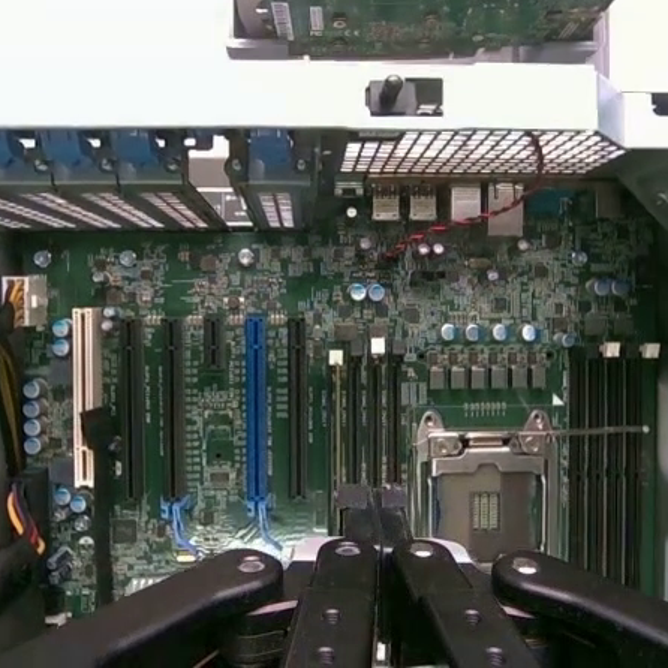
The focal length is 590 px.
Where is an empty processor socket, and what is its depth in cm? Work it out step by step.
Location: (486, 498)
Edges: (488, 447), (488, 562)
Size in the image = 562 - 447 = 115 px
Physical size ≈ 5.9 cm
Distance from the camera = focal length × physical size / size in the image = 590 × 5.9 / 115 = 30.3 cm
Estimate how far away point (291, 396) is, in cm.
29.1
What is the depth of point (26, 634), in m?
0.253
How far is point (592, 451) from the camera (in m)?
0.301
